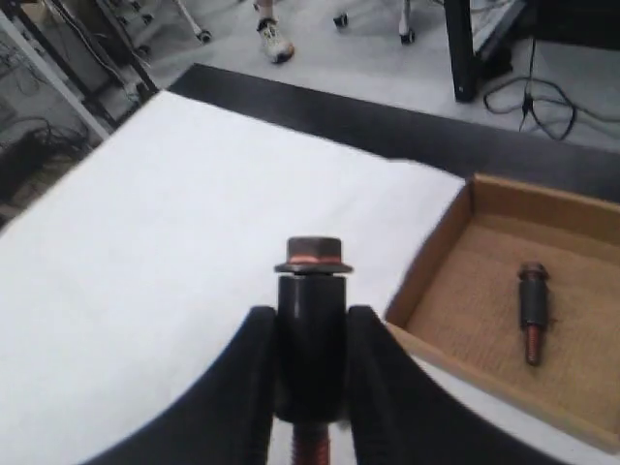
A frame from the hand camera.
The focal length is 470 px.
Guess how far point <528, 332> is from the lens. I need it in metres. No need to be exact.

0.33

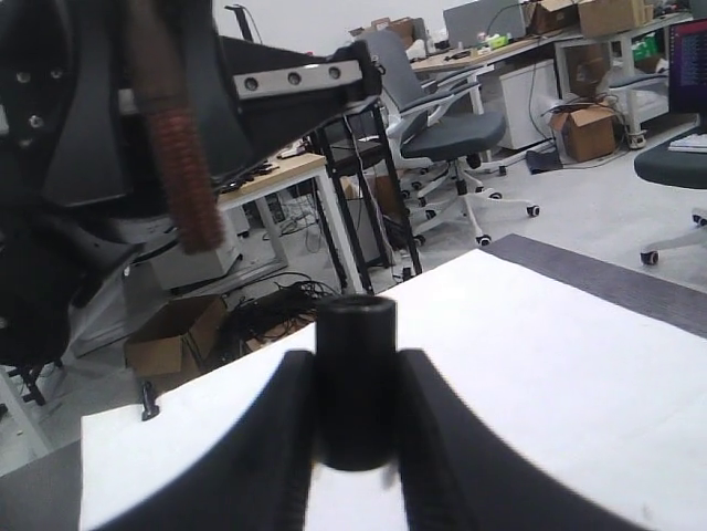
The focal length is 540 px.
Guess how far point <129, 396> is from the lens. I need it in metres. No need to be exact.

2.23

